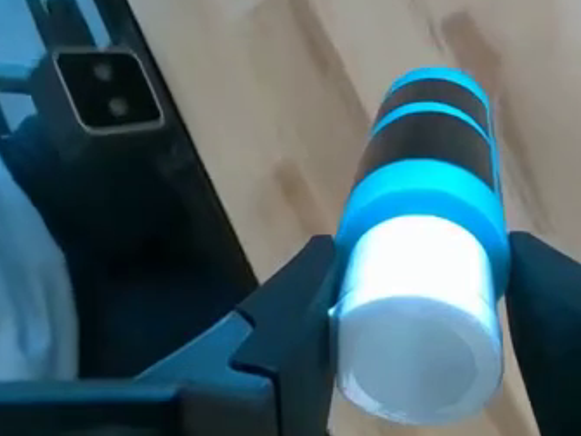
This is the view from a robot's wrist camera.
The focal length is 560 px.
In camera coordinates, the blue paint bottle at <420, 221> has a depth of 0.09 m.
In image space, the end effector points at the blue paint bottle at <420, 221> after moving up.
